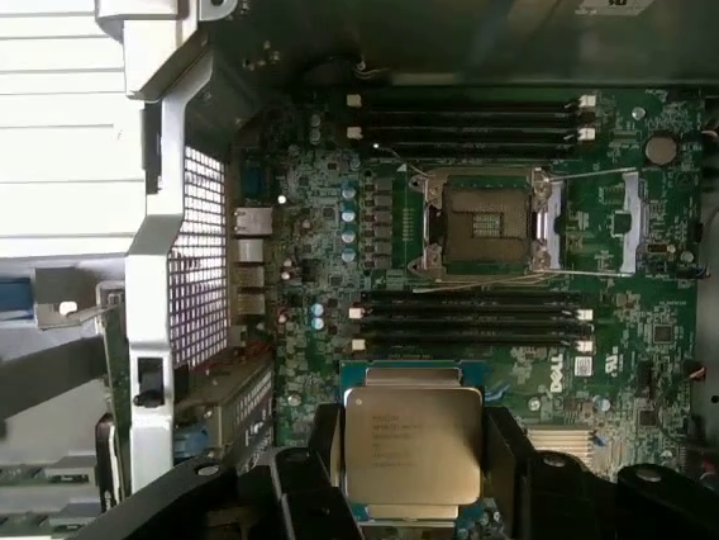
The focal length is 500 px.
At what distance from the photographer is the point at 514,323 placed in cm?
33.7

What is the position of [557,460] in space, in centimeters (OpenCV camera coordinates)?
(4.0, 3.9, 9.9)

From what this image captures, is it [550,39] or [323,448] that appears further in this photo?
[550,39]

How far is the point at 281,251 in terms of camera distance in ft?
1.134

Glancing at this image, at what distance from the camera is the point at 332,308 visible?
0.346 m

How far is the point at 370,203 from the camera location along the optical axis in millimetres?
342

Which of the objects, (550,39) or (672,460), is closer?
(550,39)

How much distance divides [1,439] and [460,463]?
38.9 centimetres

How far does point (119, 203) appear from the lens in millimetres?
369

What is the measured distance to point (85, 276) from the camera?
14.50 inches

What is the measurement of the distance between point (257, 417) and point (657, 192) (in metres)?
0.305

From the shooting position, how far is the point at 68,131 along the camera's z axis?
1.209ft

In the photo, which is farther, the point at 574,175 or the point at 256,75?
the point at 574,175

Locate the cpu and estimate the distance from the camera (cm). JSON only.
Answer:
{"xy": [413, 446], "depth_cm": 13.2}

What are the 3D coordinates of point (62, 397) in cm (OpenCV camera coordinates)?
(-22.0, 9.5, 36.9)

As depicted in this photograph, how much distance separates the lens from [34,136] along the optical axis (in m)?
0.370

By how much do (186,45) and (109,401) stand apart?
20.3 centimetres

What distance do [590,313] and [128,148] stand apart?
345 millimetres
